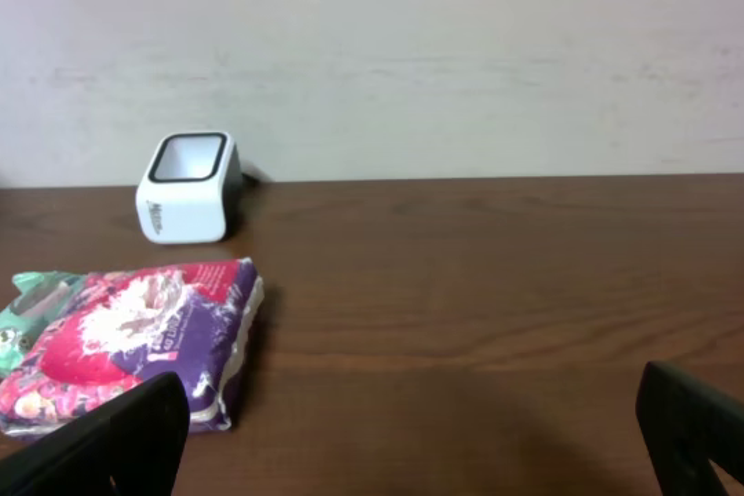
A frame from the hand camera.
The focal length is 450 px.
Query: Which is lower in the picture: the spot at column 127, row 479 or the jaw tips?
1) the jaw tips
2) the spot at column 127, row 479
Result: 2
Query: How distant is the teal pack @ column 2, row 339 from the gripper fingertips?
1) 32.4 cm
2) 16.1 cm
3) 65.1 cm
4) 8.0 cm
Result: 1
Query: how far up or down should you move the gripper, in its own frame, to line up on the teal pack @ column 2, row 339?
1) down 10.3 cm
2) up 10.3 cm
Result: 1
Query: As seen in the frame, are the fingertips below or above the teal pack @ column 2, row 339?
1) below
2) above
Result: 1
